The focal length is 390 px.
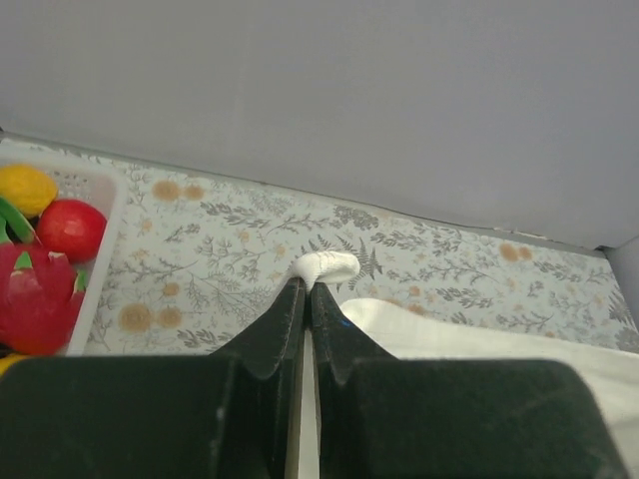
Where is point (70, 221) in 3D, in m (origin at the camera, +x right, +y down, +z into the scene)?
(-0.270, -0.025, 0.434)

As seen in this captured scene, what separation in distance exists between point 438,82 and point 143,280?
46.3 centimetres

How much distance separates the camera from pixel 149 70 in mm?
497

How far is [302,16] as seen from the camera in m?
0.436

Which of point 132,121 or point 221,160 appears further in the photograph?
point 221,160

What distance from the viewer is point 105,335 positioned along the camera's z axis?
46.5 cm

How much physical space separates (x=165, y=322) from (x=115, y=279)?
0.286 ft

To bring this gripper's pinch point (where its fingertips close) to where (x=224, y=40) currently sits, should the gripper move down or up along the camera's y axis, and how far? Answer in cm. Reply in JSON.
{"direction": "up", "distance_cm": 25.9}

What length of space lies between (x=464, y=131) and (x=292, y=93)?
0.256 metres

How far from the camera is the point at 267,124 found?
1.860 ft

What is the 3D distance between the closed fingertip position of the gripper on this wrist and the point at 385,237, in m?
0.531

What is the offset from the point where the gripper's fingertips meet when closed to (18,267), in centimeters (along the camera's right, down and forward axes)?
(-27.7, 0.6, 21.8)

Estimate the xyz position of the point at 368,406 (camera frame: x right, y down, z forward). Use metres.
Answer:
(0.005, 0.014, 0.033)

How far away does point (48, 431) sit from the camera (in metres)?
0.030

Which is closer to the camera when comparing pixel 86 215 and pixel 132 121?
pixel 86 215

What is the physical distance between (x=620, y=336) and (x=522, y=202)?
0.300 m

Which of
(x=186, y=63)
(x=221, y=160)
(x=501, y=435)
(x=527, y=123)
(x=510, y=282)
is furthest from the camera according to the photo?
(x=510, y=282)

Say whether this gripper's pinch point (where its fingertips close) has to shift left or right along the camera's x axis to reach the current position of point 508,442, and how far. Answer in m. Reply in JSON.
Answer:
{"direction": "right", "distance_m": 0.016}

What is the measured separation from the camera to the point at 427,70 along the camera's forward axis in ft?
1.602

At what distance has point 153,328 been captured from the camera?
1.591ft

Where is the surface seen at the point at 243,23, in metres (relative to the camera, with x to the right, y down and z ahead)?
(-0.078, -0.251, 0.444)

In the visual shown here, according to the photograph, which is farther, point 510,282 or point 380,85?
point 510,282

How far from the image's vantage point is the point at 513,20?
434mm

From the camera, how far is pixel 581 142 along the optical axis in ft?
1.905

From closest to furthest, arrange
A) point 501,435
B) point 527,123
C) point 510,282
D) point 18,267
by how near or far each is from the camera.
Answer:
point 501,435
point 18,267
point 527,123
point 510,282

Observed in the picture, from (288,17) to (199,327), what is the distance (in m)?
0.387

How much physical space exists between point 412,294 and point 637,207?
1.544 feet
